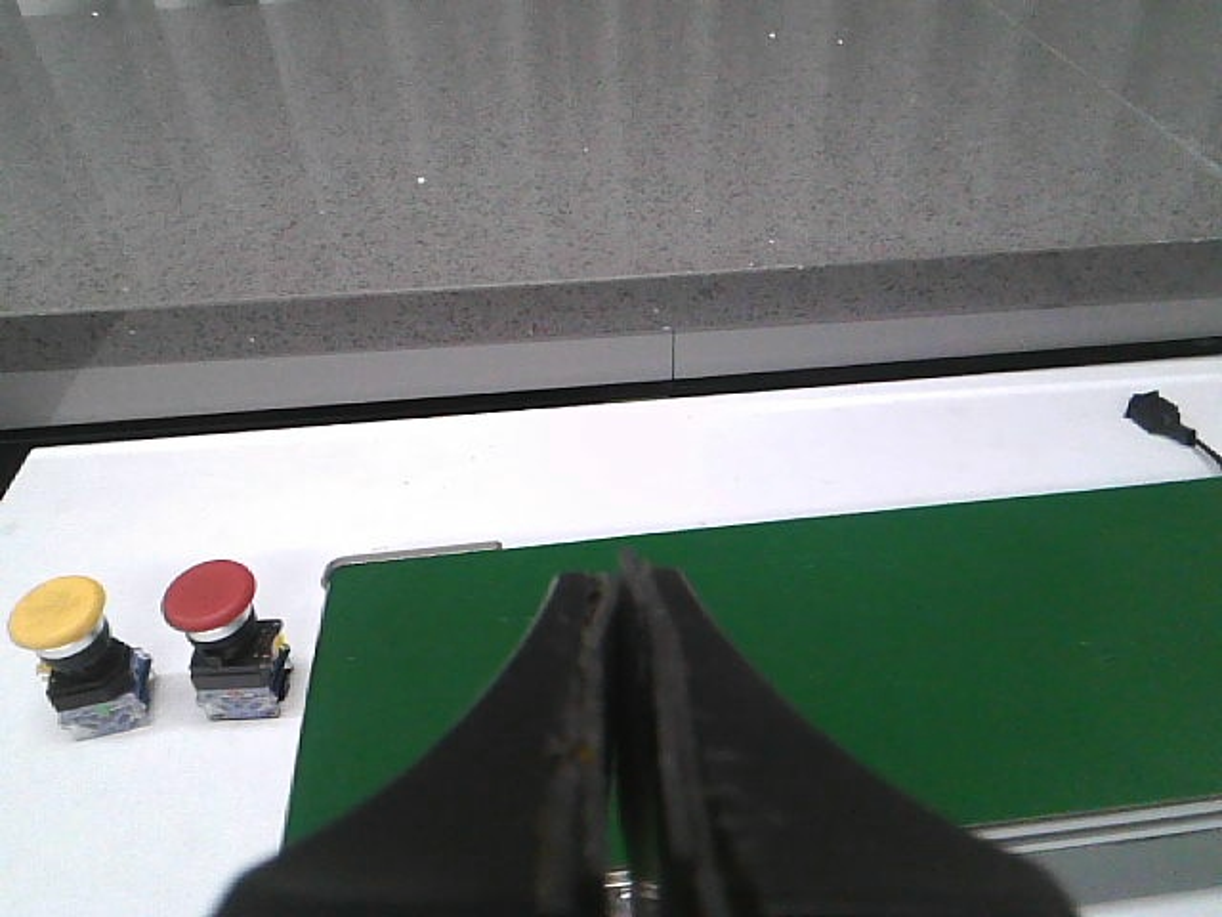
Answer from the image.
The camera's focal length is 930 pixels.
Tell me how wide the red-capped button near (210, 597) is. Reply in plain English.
Close to 38 millimetres.
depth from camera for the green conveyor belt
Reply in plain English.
About 372 millimetres.
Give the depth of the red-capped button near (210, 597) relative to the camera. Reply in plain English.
Looks like 407 millimetres.
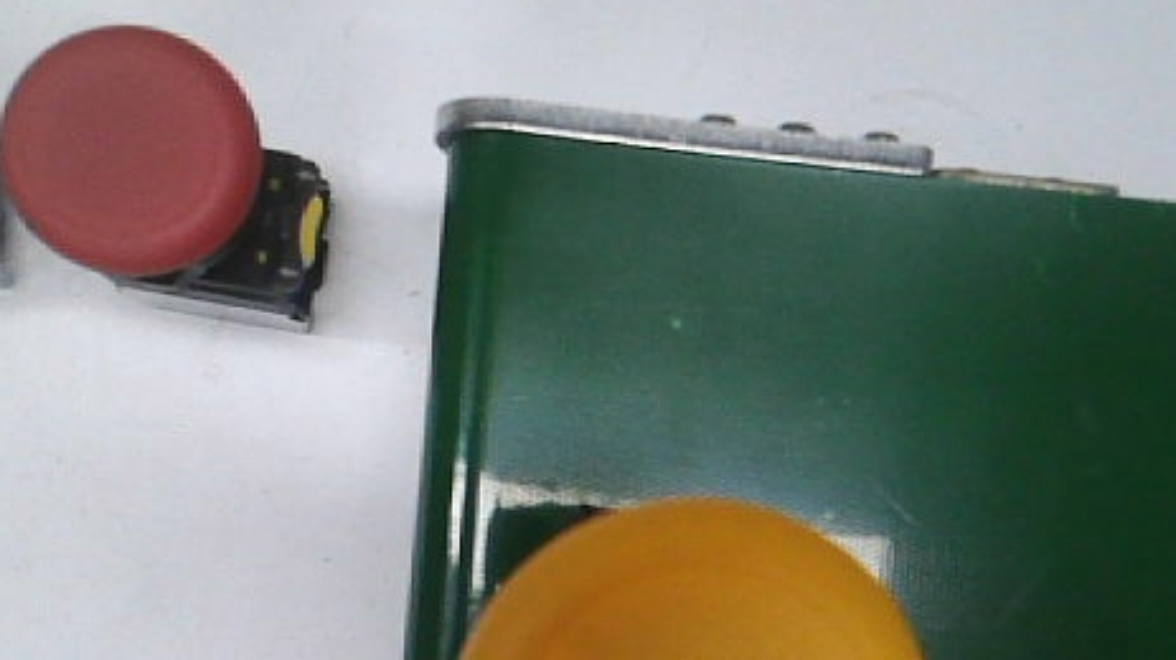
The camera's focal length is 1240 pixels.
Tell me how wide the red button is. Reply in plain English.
Close to 39 millimetres.
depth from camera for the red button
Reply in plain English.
About 194 millimetres.
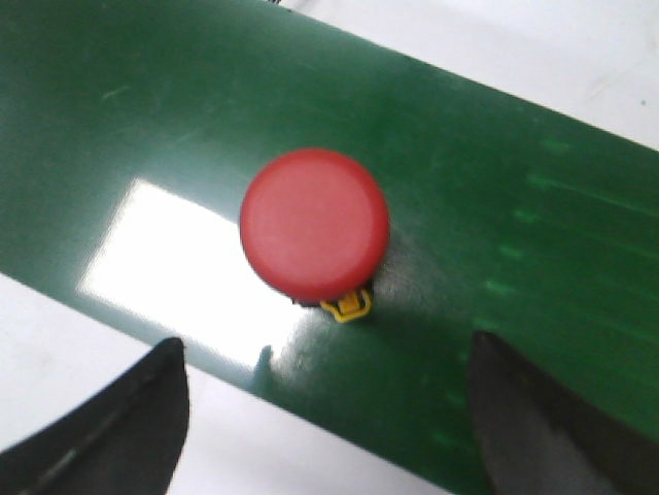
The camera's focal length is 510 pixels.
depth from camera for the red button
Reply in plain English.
About 129 millimetres.
